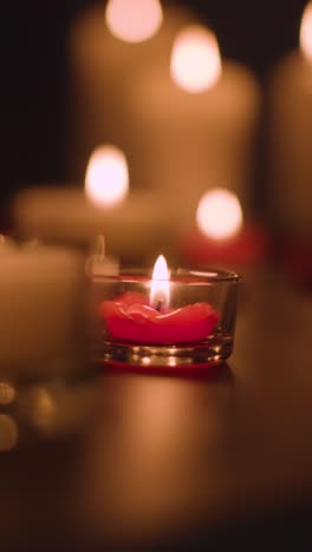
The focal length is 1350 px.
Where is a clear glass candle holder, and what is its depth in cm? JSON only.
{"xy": [164, 319], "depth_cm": 47.7}
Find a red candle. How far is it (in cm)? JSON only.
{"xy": [157, 315], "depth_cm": 47.9}
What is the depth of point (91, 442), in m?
0.421
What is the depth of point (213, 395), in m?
0.458
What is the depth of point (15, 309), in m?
0.446
